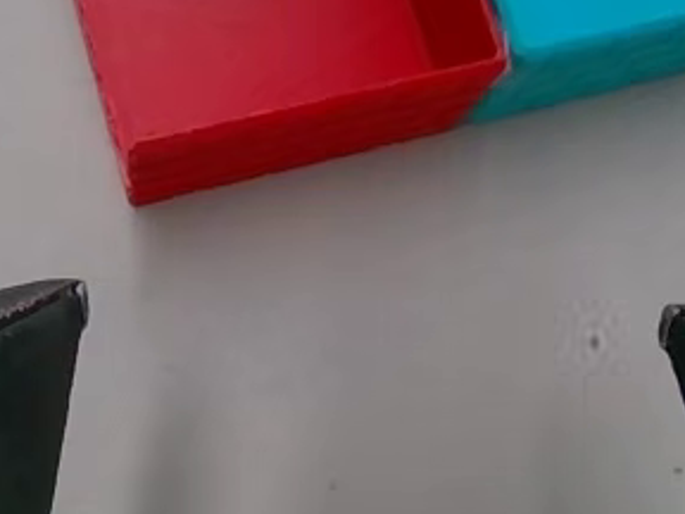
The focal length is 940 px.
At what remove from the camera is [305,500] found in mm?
173

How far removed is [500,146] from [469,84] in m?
0.03

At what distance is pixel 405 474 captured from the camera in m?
0.18

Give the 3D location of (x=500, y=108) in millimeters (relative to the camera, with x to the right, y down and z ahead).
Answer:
(32, -30, 194)

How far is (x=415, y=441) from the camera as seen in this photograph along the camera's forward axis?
0.18m

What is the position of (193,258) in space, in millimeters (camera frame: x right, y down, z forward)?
(-29, 0, 182)

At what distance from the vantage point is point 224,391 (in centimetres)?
17.6

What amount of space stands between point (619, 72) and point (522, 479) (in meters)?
0.09

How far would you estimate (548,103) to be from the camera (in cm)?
19.9

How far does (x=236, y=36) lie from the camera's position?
0.642 feet

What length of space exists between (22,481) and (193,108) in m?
0.12

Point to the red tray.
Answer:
[279,51]

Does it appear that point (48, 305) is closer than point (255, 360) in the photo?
Yes

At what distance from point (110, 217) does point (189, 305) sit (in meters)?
0.02

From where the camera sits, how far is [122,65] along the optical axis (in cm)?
19.0

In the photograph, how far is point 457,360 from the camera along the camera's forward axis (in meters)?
0.18

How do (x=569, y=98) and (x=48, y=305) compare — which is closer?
(x=48, y=305)
